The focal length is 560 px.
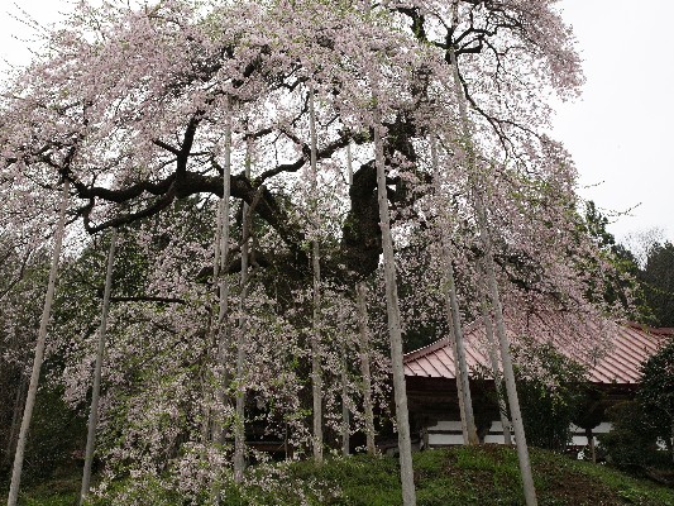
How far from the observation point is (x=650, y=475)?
11.0m

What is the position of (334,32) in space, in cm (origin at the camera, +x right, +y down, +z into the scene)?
(-4, -306, 773)

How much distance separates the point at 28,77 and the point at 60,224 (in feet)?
7.19

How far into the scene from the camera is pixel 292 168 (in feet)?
36.0

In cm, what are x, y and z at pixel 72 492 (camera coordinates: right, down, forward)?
(-771, 699, 1612)

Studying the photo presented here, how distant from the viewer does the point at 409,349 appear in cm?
2605

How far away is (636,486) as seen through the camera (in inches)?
398

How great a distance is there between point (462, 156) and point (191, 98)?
3.91m

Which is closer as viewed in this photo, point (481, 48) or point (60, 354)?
point (481, 48)

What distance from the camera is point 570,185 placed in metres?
9.43

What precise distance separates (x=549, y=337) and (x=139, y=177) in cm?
847

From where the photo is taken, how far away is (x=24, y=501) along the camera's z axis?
48.0ft

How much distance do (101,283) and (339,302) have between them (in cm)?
592

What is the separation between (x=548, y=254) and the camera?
9.18m

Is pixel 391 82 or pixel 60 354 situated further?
pixel 60 354

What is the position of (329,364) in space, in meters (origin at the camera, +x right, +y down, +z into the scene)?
(-0.12, 1.72, 8.55)

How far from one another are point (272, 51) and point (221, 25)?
0.98 metres

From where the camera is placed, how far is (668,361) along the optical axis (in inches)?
443

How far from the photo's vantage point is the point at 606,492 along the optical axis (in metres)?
9.25

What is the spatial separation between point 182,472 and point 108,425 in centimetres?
683

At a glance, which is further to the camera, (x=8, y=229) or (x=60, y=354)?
(x=60, y=354)

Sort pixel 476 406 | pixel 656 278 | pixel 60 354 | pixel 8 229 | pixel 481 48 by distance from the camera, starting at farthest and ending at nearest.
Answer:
pixel 656 278
pixel 60 354
pixel 476 406
pixel 481 48
pixel 8 229

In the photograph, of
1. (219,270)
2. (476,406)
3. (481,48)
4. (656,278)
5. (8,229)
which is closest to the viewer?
(219,270)
